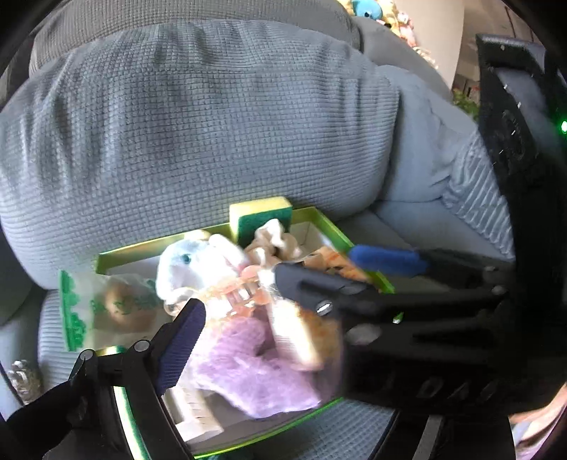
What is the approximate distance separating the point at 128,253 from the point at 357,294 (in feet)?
0.744

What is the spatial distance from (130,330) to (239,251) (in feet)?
0.388

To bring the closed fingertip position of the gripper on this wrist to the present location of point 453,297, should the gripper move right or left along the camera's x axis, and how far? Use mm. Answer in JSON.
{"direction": "right", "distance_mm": 59}

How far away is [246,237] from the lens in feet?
0.727

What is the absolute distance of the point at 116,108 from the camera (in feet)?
0.424

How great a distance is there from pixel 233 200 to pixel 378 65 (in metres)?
0.487

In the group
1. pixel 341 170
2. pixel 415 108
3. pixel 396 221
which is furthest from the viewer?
pixel 396 221

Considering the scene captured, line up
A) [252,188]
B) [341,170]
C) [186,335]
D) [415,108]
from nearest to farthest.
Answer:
[186,335], [252,188], [341,170], [415,108]

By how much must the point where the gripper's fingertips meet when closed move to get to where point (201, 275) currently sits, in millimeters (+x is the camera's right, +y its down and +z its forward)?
(-69, -5, 49)

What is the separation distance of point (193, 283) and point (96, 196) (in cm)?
12.5

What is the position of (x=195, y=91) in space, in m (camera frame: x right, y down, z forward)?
(-0.086, -0.151, 0.168)

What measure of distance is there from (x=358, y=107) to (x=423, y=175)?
1.034 feet

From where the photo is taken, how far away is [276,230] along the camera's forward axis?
0.214m

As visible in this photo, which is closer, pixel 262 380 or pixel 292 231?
pixel 262 380

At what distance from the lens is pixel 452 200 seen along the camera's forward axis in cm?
51.9

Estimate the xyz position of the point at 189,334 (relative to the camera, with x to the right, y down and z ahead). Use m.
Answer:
(-0.043, 0.044, 0.089)

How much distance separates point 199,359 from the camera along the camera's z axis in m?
0.108

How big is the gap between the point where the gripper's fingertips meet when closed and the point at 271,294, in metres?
0.024

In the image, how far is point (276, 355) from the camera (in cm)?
13.3

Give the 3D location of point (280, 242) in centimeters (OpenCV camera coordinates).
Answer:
(-0.1, 0.1, 20.9)

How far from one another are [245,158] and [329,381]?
218mm

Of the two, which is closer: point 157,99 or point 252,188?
point 157,99

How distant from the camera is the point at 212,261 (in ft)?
0.580

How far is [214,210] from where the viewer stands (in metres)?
0.219

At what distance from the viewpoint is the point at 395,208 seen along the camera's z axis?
0.488 metres

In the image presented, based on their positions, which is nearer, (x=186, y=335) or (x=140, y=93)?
(x=186, y=335)

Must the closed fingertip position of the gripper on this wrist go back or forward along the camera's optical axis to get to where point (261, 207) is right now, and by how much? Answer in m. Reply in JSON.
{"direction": "forward", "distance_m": 0.095}
